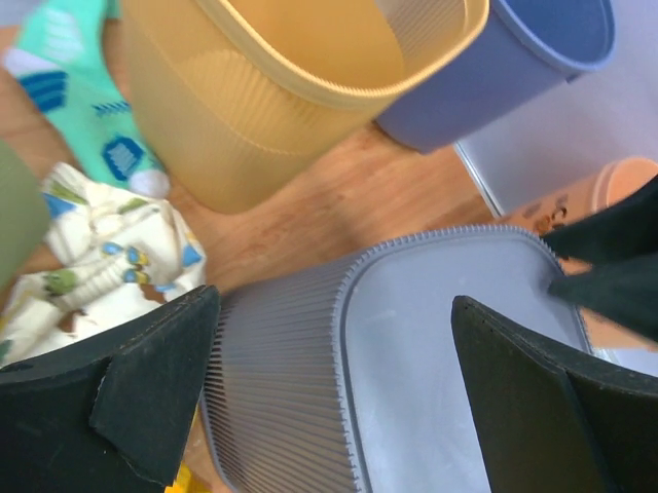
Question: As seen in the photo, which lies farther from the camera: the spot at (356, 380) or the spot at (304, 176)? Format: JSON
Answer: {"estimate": "spot at (304, 176)"}

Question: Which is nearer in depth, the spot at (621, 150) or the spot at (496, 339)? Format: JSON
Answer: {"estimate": "spot at (496, 339)"}

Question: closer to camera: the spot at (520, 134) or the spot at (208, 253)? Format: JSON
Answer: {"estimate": "spot at (208, 253)"}

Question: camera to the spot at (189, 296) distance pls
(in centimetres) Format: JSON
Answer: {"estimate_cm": 13.2}

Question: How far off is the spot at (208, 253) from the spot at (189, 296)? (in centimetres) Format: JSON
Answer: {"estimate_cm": 35.5}

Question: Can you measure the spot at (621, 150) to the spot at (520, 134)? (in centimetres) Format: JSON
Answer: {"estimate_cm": 15.3}

